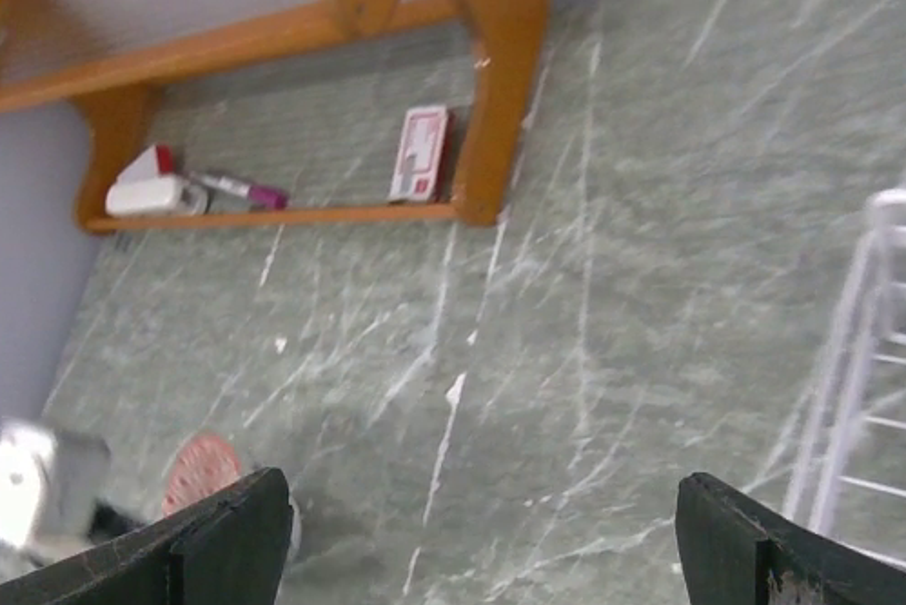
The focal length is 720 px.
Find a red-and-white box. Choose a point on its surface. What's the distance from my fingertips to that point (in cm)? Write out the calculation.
Where the fingertips would meet: pixel (494, 479), depth: about 14.9 cm
Red-and-white box: pixel (420, 158), depth: about 49.6 cm
Ahead = object depth - fingertip depth = 49.6 - 14.9 = 34.7 cm
Right of the fingertips: about -5.9 cm
Down from the fingertips: about -18.3 cm
Distance = sqrt(ahead^2 + right^2 + down^2) = sqrt(34.7^2 + (-5.9)^2 + (-18.3)^2) = 39.7 cm
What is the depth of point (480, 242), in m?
0.481
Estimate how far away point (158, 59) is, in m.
0.443
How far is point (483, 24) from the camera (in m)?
0.441
